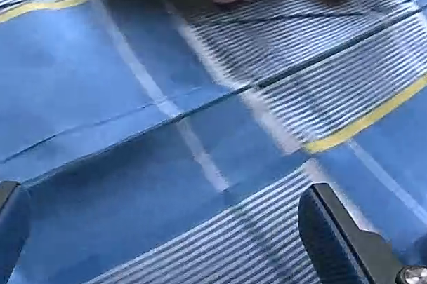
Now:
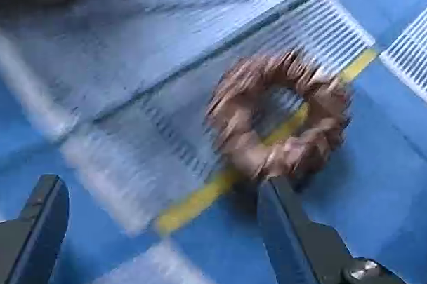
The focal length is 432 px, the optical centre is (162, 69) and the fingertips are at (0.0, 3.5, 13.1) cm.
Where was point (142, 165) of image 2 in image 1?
[294, 114]
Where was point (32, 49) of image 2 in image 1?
[210, 35]
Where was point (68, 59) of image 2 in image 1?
[237, 44]
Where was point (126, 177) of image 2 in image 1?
[283, 119]
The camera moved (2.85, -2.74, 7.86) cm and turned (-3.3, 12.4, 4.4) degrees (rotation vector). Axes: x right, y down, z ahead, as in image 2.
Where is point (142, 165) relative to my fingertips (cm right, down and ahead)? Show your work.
In image 1: (294, 114)
Lens distortion: small
Corrected for the turn = (294, 114) rotated by (3.3, -12.4, -4.4) degrees = (198, 81)
Disparity in y = 81 - 165 = -84 px
Pixels from centre = 81 - 69 = 12 px
Depth = (focal length × move down - pixels from centre × move ahead) / disparity = (432 × (-2.74) - 12 × 7.86) / (-84) = (-1183.68 - 94.32) / (-84) = -1278 / (-84) = 15.2 cm
Right of the camera = (x - centre x) × depth / focal length = (142 - 162) × 15.2 / 432 = -0.7 cm
Down from the camera = (y - centre y) × depth / focal length = (165 - 69) × 15.2 / 432 = 3.4 cm
From the fingertips = (right, down, depth) - fingertips = (-0.7, 3.4, 15.2) - (0.0, 3.5, 13.1) = (-0.7, -0.1, 2.1) cm
Is that point where the fingertips would close? no
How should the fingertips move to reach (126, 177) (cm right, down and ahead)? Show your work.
In image 1: (283, 119)
Lens distortion: small
Corrected for the turn = (283, 119) rotated by (3.3, -12.4, -4.4) degrees = (189, 87)
Disparity in y = 87 - 177 = -90 px
Pixels from centre = 87 - 69 = 18 px
Depth = (focal length × move down - pixels from centre × move ahead) / disparity = (432 × (-2.74) - 18 × 7.86) / (-90) = (-1183.68 - 141.48) / (-90) = -1325.16 / (-90) = 14.7 cm
Right of the camera = (x - centre x) × depth / focal length = (126 - 162) × 14.7 / 432 = -1.2 cm
Down from the camera = (y - centre y) × depth / focal length = (177 - 69) × 14.7 / 432 = 3.7 cm
From the fingertips = (right, down, depth) - fingertips = (-1.2, 3.7, 14.7) - (0.0, 3.5, 13.1) = (-1.2, 0.2, 1.6) cm
Is that point where the fingertips would close? no
